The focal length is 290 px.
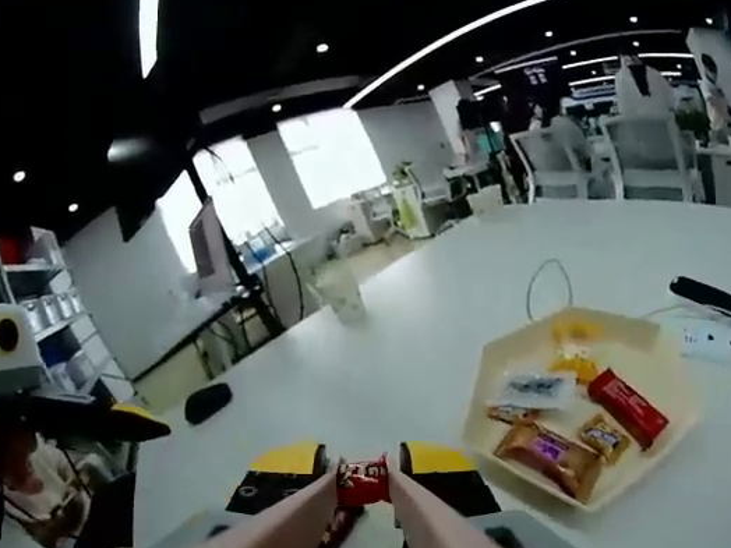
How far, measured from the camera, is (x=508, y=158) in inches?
138.97

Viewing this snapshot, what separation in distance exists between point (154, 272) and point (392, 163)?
4.568m

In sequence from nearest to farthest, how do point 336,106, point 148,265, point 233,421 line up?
point 233,421
point 148,265
point 336,106

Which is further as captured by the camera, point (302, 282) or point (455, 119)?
point (455, 119)

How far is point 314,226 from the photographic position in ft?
16.090

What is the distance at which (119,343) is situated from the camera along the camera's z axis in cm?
314.1

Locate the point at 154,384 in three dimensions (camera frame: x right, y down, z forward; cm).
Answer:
(-278.1, 135.8, 294.3)

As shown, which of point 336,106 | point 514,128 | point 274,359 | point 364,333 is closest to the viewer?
point 364,333

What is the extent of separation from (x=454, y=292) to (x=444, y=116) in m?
6.129

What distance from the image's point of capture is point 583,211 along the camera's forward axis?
597 millimetres

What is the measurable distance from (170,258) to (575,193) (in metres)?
4.617

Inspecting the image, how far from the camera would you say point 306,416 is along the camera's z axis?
32.1 cm

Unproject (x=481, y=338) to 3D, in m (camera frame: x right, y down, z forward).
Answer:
(0.142, 0.076, 0.335)

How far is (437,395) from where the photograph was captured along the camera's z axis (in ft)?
0.907

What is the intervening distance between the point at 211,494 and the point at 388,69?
5.210 metres

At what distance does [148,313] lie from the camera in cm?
341.7

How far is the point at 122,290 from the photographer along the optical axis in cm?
319.9

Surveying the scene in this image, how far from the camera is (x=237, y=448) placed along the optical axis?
29.8cm

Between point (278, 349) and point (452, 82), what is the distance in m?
6.225

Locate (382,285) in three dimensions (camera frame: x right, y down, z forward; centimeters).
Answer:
(3.8, 2.4, 63.9)

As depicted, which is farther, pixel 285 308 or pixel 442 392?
pixel 285 308

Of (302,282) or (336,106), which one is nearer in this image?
(302,282)

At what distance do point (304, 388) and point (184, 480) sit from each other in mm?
220
